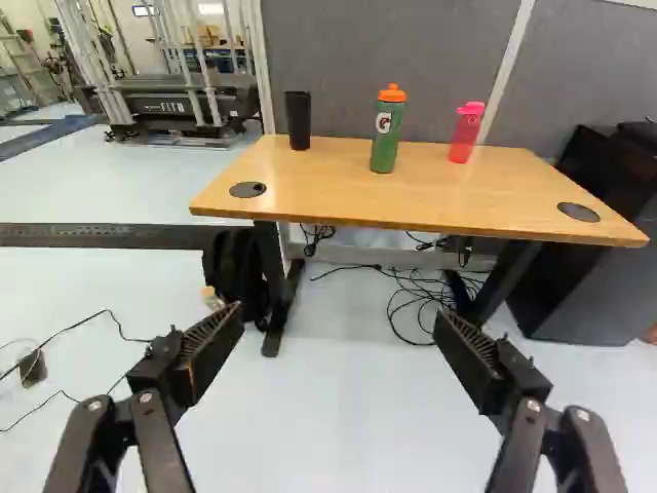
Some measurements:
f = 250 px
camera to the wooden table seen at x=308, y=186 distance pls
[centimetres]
63.3 centimetres
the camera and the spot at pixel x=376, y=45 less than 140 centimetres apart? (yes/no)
yes
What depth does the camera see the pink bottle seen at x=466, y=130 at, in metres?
0.738 metres
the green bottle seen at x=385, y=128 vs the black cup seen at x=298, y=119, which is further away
the black cup
